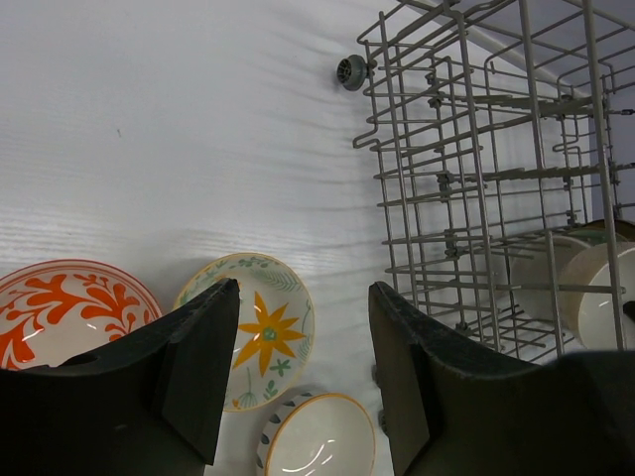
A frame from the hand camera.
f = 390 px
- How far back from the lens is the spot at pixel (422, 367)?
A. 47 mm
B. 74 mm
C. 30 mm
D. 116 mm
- B
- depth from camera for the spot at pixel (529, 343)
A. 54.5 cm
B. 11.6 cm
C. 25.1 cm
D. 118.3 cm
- A
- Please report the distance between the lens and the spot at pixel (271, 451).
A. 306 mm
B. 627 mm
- A
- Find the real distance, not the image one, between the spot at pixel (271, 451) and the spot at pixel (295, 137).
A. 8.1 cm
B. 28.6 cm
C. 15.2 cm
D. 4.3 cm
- B
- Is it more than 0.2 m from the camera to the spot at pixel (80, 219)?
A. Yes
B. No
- A
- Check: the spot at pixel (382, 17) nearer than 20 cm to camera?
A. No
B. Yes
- A
